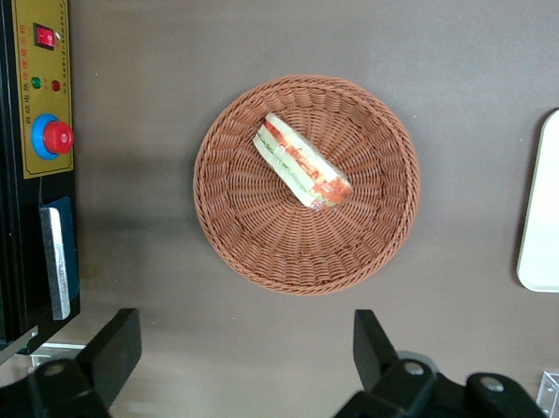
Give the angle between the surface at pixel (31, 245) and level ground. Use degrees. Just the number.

87

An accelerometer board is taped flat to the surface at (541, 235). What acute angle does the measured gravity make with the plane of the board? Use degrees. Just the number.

88

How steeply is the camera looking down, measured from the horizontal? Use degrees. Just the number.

74

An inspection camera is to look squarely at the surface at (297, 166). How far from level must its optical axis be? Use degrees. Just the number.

42

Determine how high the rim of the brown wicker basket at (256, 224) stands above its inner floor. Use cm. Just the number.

4

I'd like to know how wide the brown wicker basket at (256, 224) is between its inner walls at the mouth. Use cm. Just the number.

28

